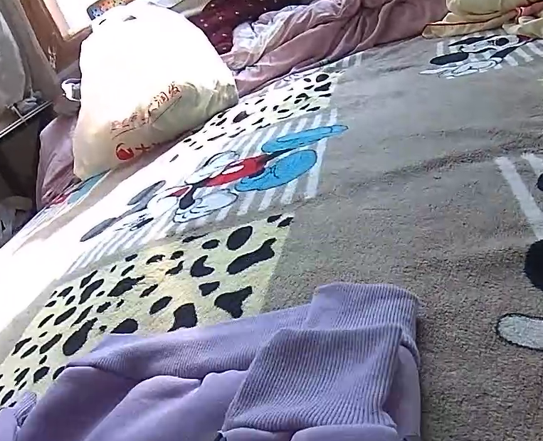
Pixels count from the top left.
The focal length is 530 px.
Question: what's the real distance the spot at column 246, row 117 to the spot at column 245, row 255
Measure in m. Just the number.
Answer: 0.527

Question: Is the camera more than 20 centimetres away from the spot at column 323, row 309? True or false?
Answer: True

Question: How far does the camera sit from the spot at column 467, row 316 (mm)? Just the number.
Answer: 258

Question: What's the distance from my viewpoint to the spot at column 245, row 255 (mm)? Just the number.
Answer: 423

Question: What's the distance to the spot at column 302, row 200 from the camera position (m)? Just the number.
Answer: 0.474

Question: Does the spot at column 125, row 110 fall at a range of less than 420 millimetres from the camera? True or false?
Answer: False

